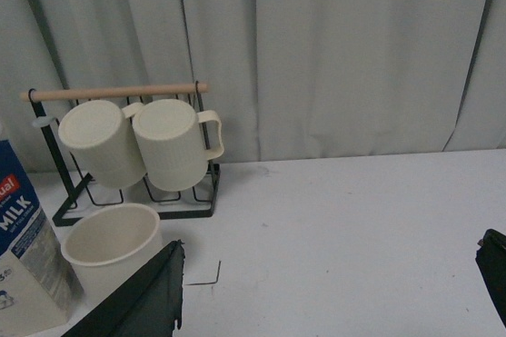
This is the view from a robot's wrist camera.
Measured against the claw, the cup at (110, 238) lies left.
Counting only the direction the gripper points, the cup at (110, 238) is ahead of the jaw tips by 9 inches.
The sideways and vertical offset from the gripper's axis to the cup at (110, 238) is 8 inches left and 8 inches down.
